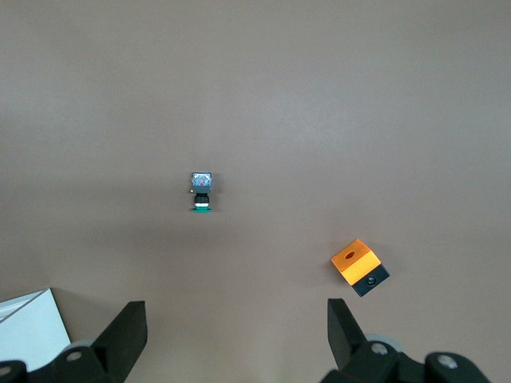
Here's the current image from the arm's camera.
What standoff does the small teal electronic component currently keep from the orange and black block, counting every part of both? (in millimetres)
approx. 264 millimeters
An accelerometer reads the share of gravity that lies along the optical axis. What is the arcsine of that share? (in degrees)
approx. 82°
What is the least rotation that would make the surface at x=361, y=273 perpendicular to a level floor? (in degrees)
approx. 89°
